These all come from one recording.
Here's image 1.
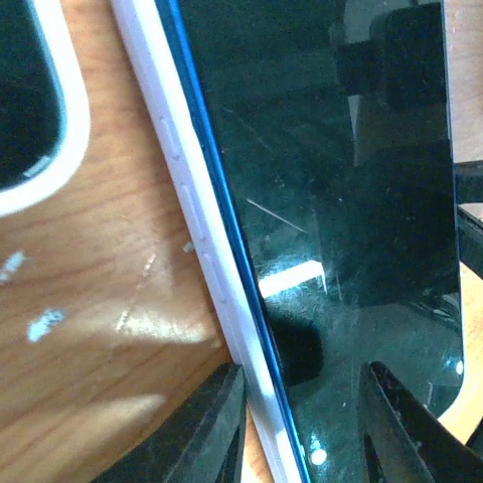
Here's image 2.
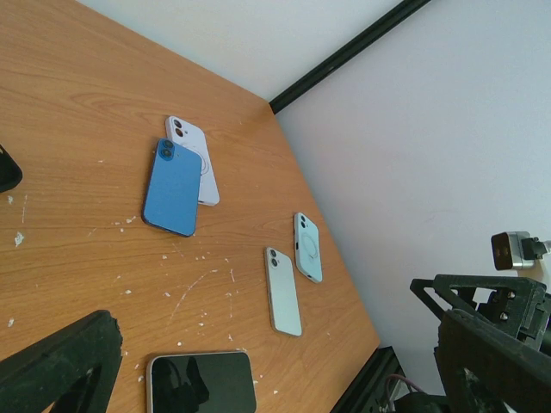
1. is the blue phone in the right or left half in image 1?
right
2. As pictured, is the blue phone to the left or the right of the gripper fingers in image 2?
left
